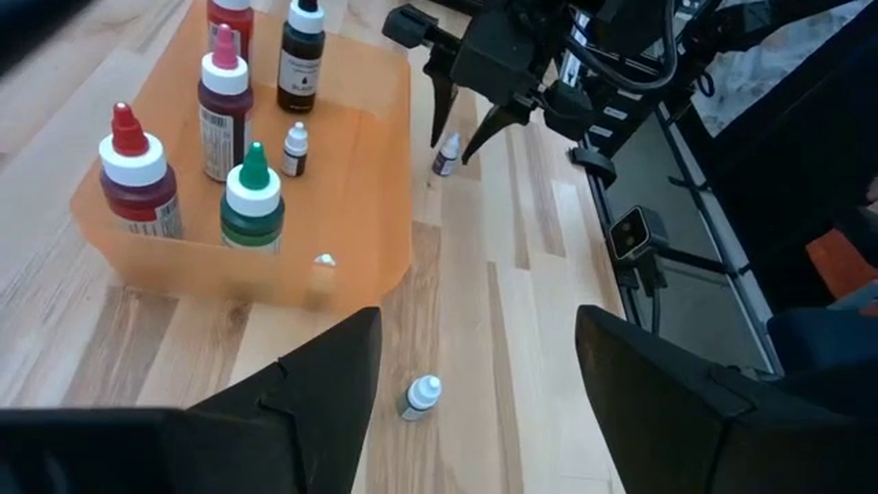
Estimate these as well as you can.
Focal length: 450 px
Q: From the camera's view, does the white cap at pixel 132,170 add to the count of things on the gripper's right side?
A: No
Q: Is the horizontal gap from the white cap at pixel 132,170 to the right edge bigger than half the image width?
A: Yes
